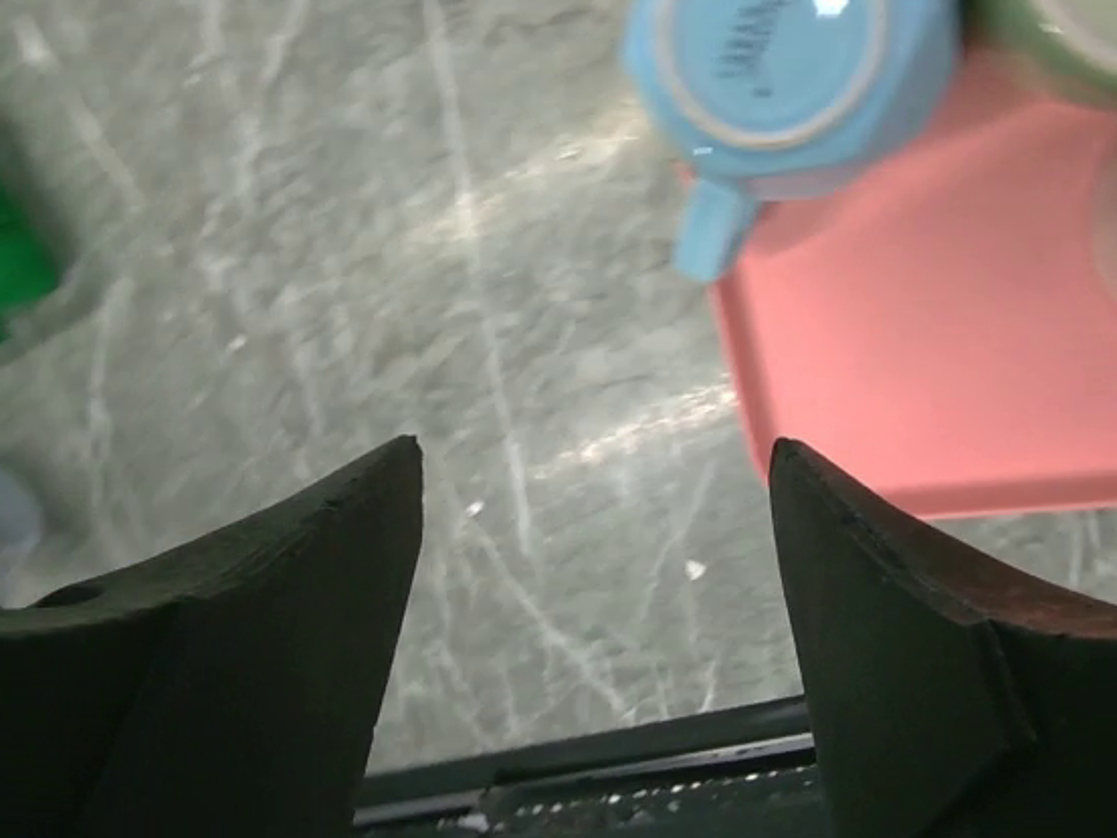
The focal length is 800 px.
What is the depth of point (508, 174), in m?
0.31
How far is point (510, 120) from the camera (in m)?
0.30
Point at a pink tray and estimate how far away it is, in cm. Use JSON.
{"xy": [920, 324], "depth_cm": 27.8}
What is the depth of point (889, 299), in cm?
27.8
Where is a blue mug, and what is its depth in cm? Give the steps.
Position in the image: (794, 47)
Edges: (635, 80), (948, 80)
Span in pixels = 948 - 635 = 313 px
Real span ≈ 6.7 cm
Distance = focal length · real span / span in pixels = 800 · 6.7 / 313 = 17.1 cm
